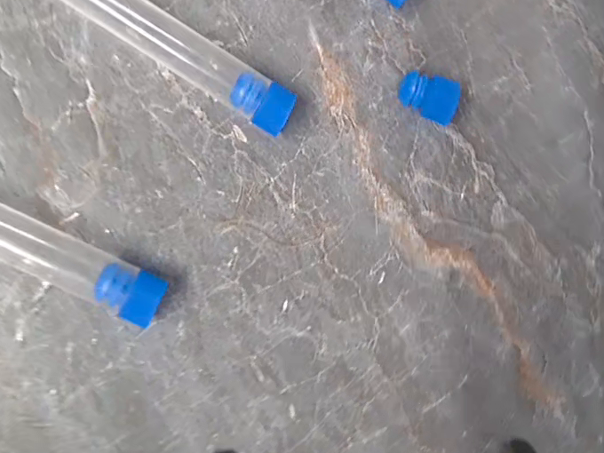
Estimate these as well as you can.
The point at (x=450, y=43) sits 22.8 cm from the camera.
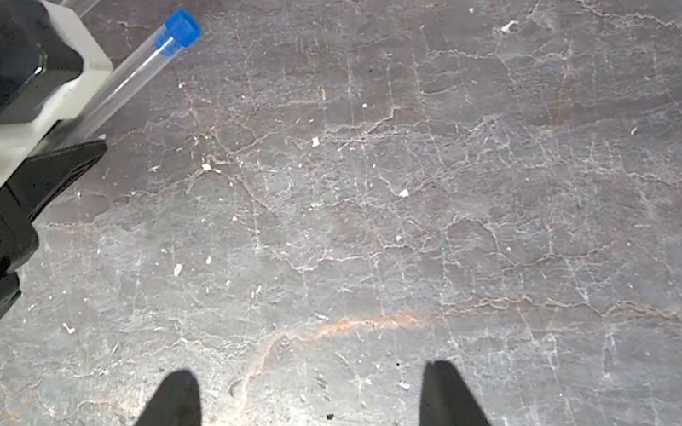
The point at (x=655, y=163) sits 27.5 cm from the camera.
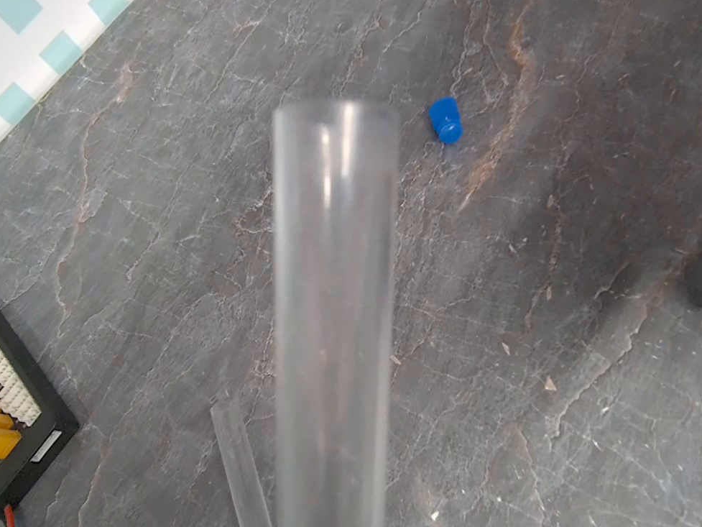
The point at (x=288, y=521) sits 6.8 cm from the camera.
